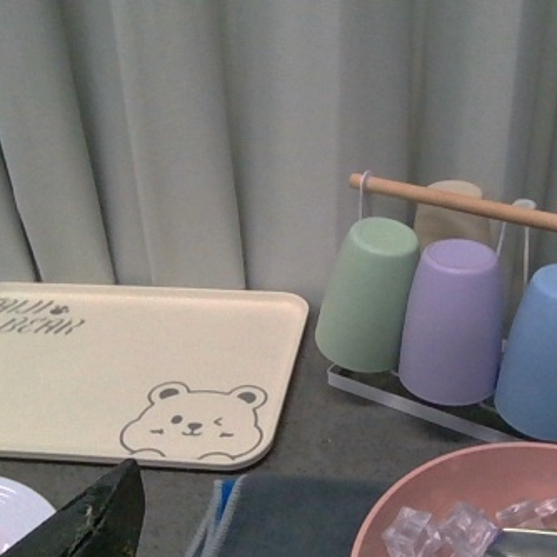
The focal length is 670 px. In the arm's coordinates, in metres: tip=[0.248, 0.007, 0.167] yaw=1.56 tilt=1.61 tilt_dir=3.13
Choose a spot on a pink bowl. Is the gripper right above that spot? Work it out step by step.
Pink bowl: at (389, 544)
Spot straight below the gripper: below the image
Gap right in the image ~ 0.007 m
Gap up in the image ~ 0.177 m
Image right, in the arm's axes = (cos(yaw), sin(yaw)) = (cos(1.56), sin(1.56)) = (0.011, 1.000)
Image up, in the arm's axes = (-sin(yaw), cos(yaw)) = (-1.000, 0.011)
Move = gap right * image right + gap up * image up = 0.007 * (0.011, 1.000) + 0.177 * (-1.000, 0.011) = (-0.177, 0.009) m
Goal = tip + move = (0.248, 0.007) + (-0.177, 0.009) = (0.071, 0.016) m
Distance to move = sqrt((-0.177)**2 + 0.009**2) = 0.177 m
Lined up (within 0.02 m)? 0.177 >= 0.02, so no
